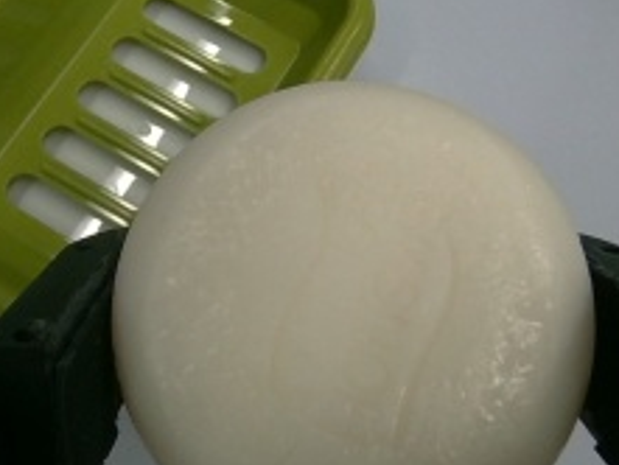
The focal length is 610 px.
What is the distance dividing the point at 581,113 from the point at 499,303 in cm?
15.7

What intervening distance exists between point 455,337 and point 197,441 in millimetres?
33

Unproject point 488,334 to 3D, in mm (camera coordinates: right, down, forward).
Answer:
(22, 12, 74)

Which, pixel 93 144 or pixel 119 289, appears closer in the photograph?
pixel 119 289

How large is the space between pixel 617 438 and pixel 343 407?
0.123 ft

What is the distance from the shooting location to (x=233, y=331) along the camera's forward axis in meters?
0.074

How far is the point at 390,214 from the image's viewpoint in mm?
77

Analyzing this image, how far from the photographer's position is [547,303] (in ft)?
0.249

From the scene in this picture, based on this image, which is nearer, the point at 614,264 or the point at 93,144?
the point at 614,264

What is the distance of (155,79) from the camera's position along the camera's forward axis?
0.603 feet

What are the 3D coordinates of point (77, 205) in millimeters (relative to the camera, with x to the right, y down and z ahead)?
(-66, -8, 171)

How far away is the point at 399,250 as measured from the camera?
0.250 ft

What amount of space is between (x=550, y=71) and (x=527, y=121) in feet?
0.071

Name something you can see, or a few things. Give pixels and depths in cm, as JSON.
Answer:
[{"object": "dish", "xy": [82, 105], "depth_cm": 17.9}, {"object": "round cream-white soap bar", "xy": [354, 320], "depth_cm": 7.4}]

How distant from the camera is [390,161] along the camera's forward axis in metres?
0.080

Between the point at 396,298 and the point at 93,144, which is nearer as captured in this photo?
the point at 396,298

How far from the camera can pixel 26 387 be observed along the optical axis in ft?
0.213

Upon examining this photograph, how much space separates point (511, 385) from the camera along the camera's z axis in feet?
0.241
